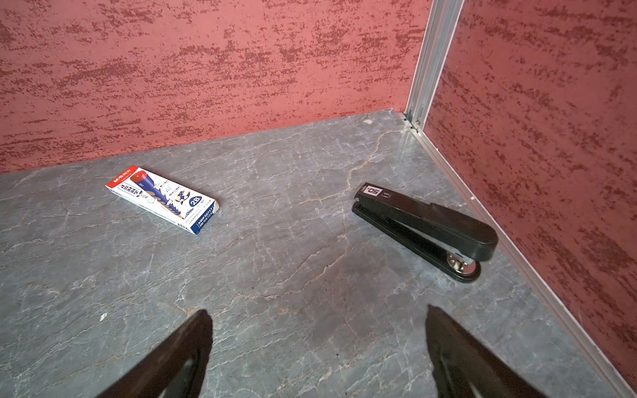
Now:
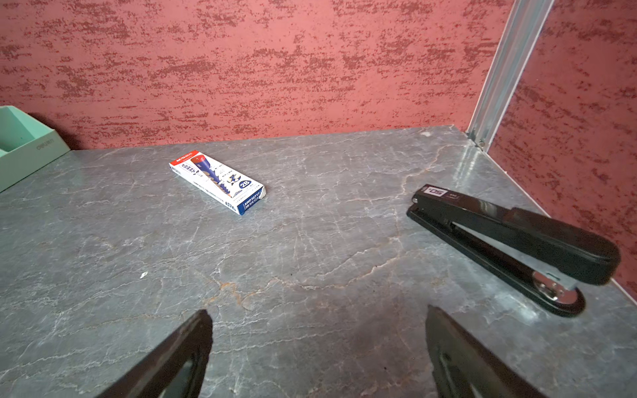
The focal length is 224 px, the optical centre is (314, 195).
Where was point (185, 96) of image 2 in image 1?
[107, 103]
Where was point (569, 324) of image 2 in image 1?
[469, 288]
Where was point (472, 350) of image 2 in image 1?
on the gripper
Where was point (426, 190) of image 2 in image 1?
[365, 190]
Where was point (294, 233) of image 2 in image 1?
[251, 246]
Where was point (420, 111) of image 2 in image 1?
[362, 97]
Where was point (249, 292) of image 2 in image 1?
[216, 312]
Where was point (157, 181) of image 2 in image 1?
[96, 208]
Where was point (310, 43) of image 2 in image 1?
[243, 37]
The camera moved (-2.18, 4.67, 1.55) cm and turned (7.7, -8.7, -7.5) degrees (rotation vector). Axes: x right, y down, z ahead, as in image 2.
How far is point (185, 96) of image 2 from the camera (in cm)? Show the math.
In image 1: (107, 103)
Lens distortion: small, but non-square pixels can throw off triangulation
Estimated depth ≈ 42.5 cm
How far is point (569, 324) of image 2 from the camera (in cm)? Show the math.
In image 1: (469, 288)
Lens distortion: small, but non-square pixels can throw off triangulation
Estimated depth ≈ 17.6 cm
